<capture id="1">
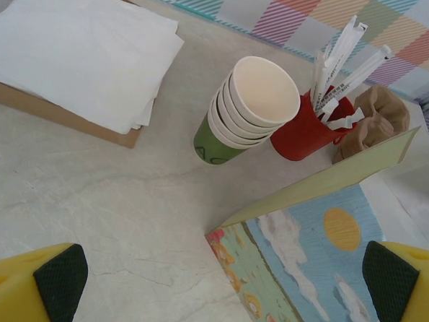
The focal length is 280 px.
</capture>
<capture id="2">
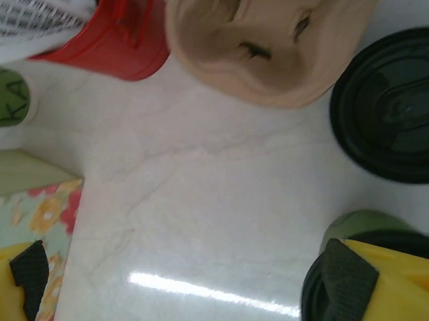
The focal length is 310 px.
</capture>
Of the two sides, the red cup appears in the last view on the left.
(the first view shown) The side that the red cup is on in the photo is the right.
